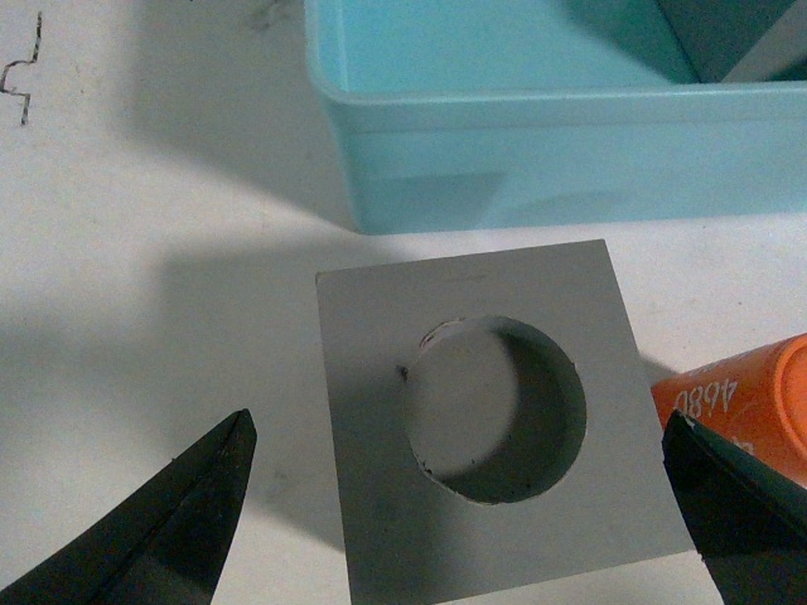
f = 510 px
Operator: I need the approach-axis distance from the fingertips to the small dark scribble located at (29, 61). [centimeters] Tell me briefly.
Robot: 20.9 cm.
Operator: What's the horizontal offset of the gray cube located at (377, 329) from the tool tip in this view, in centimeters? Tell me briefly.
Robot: Around 1.6 cm left.
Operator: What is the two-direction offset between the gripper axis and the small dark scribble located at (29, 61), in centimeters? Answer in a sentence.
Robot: To center the small dark scribble located at (29, 61) on the tool axis, the gripper moves 20.0 cm left and 5.2 cm up.
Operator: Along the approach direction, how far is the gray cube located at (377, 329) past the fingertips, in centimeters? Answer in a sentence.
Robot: The gray cube located at (377, 329) is 4.0 cm ahead.
